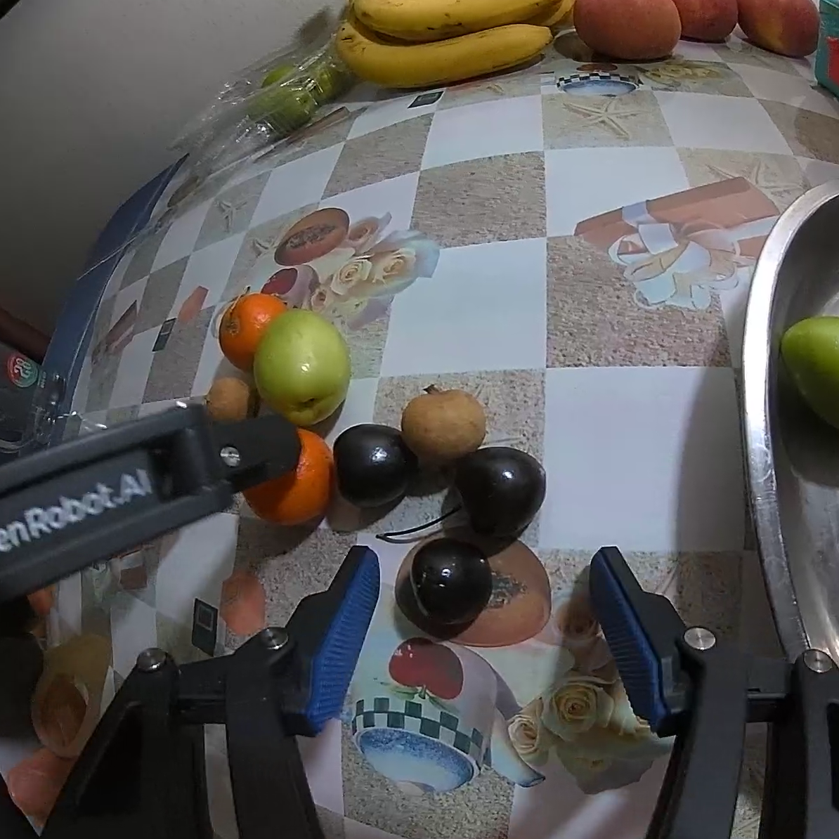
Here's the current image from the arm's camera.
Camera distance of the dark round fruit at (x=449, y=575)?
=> Somewhere near 0.119 metres.
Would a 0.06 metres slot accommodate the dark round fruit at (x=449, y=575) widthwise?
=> Yes.
